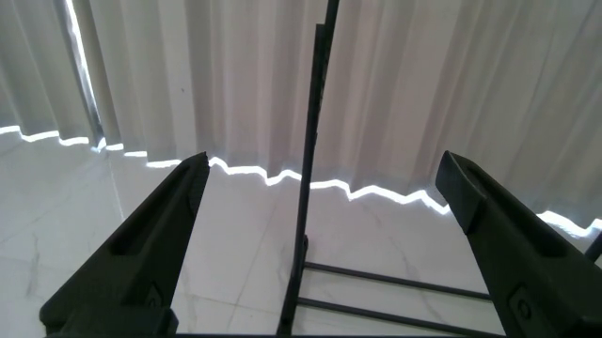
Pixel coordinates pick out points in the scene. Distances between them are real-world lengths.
d(pixel (217, 196), pixel (262, 294)) - 1.6 ft.
more distant of pixel (120, 155) / pixel (327, 107) - Pixel (120, 155).
pixel (120, 155)–pixel (181, 130) distance - 1.3 ft.
line length pixel (327, 107) to pixel (288, 289) - 2.1 ft.
extra depth of pixel (89, 132) over pixel (288, 289) - 1.7 ft.
depth reading for pixel (217, 196) - 4.2 ft.
farther from camera (pixel (262, 294) vs pixel (181, 130)) - Pixel (181, 130).
